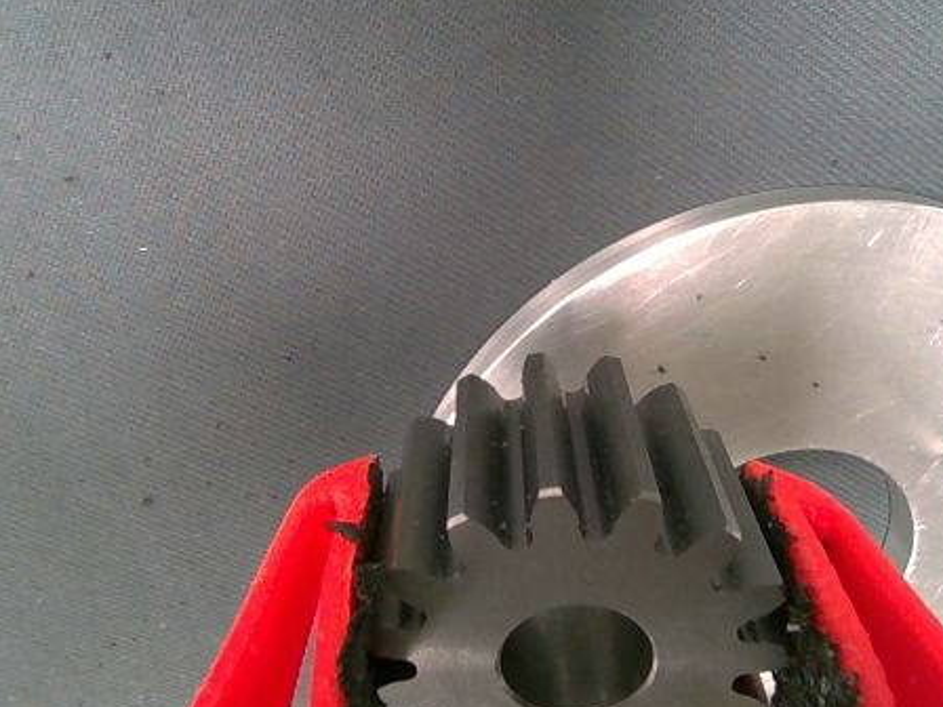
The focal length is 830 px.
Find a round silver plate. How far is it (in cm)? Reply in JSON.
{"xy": [845, 320], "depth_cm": 13.9}
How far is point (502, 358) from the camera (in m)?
0.135
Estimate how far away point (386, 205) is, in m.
0.128
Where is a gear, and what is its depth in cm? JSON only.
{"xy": [584, 586], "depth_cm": 7.5}
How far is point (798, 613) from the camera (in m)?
0.076
